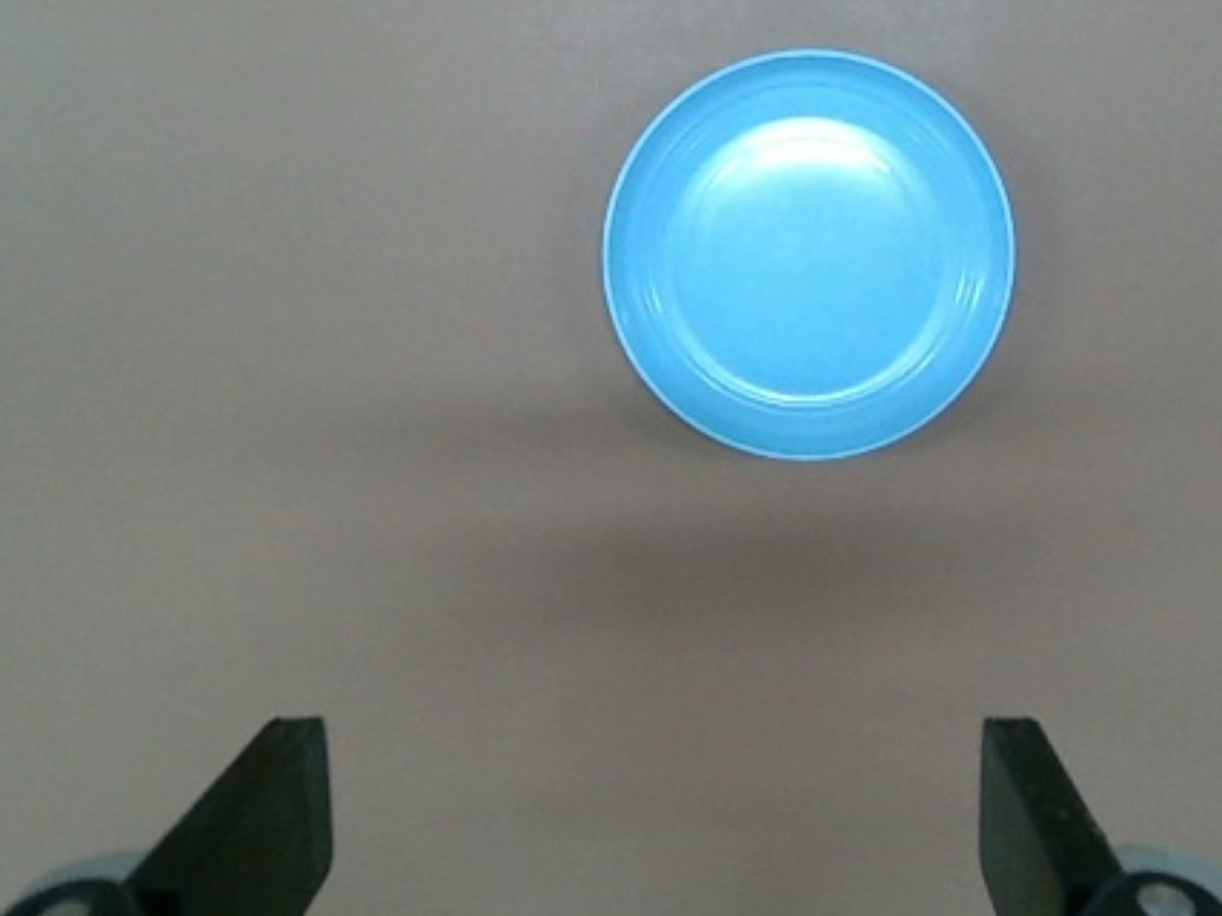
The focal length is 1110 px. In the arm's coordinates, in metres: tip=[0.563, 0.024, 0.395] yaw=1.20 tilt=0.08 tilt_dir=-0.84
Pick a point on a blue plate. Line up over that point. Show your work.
Blue plate: at (811, 250)
Where the gripper would land: (736, 317)
Gap right in the picture ≈ 0.038 m
Gap up in the picture ≈ 0.033 m
Picture right, in the arm's axes = (cos(yaw), sin(yaw)) = (cos(1.20), sin(1.20)) = (0.362, 0.932)
Picture up, in the arm's axes = (-sin(yaw), cos(yaw)) = (-0.932, 0.362)
Move = gap right × picture right + gap up × picture up = 0.038 × (0.362, 0.932) + 0.033 × (-0.932, 0.362) = (-0.017, 0.047) m
Target = tip + move = (0.563, 0.024) + (-0.017, 0.047) = (0.546, 0.071) m
Distance to move = √((-0.017)² + 0.047²) = 0.050 m
Lined up already (within 0.02 m)? 0.050 ≥ 0.02, so no
